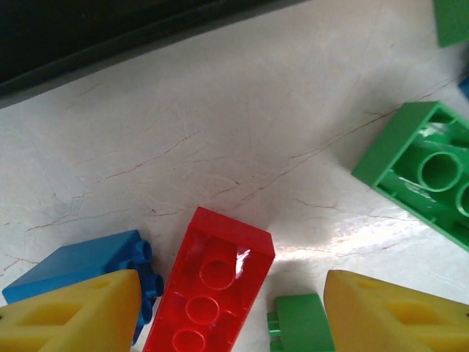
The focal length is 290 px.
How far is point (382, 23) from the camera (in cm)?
10.1
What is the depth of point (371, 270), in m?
0.12
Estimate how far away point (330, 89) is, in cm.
10.7
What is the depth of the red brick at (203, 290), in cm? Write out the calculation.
Actual span ≈ 3.2 cm
Edge pixels: (169, 278), (250, 308)
Span in the image = √((250 - 169)² + (308 - 278)²) = 86 px
Distance from the camera = focal length · actual span / span in the image = 290 · 3.2 / 86 = 10.8 cm
